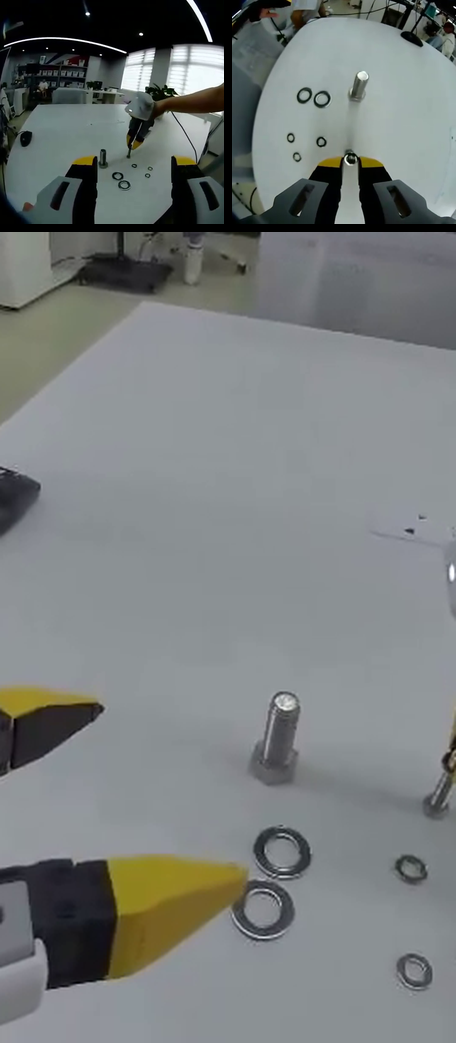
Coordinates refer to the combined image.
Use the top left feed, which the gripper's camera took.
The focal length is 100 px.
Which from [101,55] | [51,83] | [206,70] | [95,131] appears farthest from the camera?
[101,55]

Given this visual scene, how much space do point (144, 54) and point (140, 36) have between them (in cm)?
75.6

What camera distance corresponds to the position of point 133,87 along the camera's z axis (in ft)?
12.06

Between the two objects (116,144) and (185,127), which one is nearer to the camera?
(116,144)

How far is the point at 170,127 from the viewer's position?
2.499 ft

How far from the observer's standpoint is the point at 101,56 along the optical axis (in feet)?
16.31

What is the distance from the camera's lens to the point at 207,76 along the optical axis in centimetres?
130.0

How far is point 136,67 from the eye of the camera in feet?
11.61

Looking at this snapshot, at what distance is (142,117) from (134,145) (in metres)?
0.11

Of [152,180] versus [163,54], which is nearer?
[152,180]

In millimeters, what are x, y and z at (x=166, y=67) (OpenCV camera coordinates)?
(1500, -1293, 2290)

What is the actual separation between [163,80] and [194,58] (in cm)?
115.6

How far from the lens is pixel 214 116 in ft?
3.80

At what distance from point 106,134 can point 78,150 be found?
0.635 ft

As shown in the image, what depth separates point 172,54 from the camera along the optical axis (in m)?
2.08

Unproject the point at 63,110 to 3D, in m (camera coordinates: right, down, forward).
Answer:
(-0.448, -0.013, 0.822)

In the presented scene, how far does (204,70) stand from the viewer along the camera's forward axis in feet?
4.37
